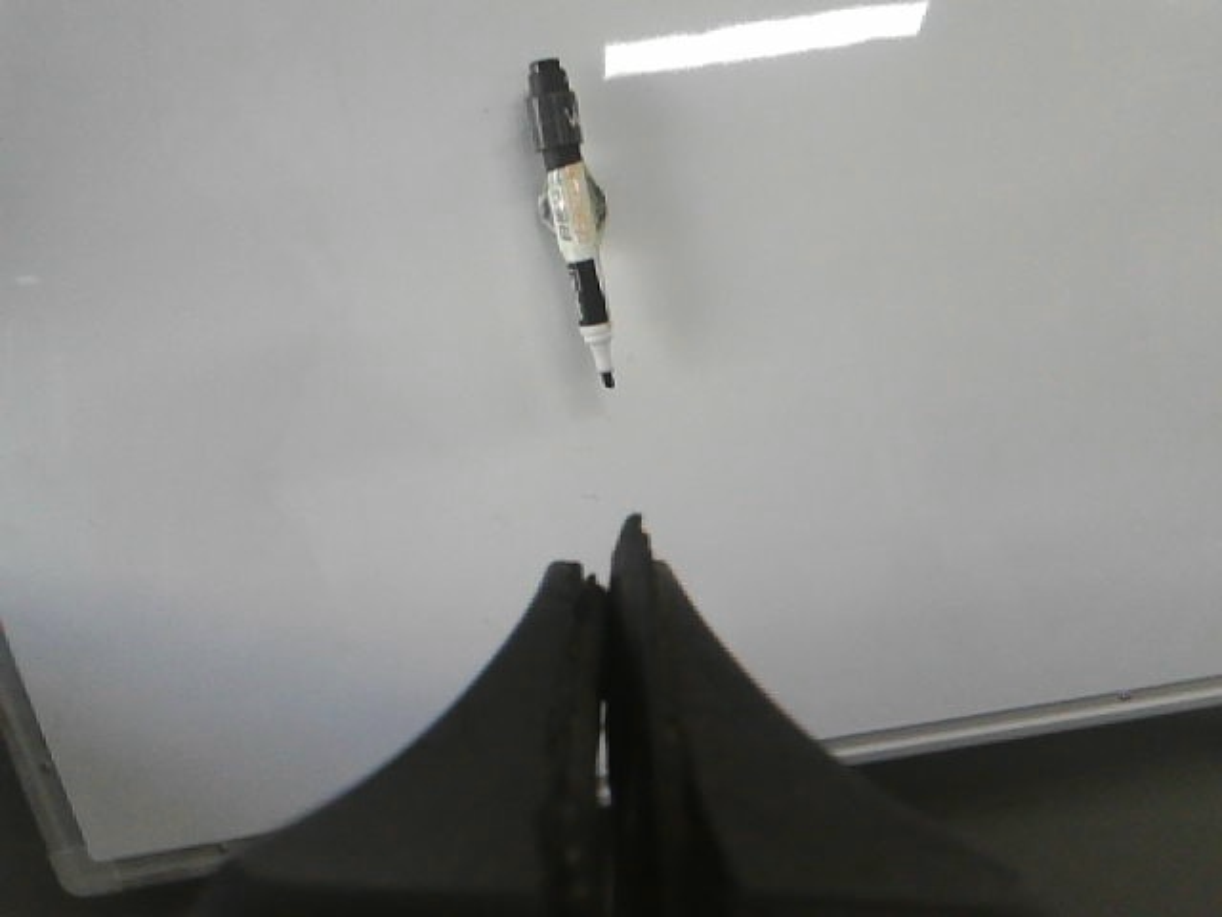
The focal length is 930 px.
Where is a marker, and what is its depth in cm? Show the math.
Location: (569, 205)
Edge pixels: (553, 60), (592, 354)
Span in the image = sqrt((592 - 553)^2 + (354 - 60)^2) = 297 px
Physical span: about 12.2 cm
Distance = focal length * physical span / span in the image = 930 * 12.2 / 297 = 38.2 cm
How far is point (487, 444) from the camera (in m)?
0.45
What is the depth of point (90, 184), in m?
0.40
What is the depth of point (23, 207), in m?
0.40
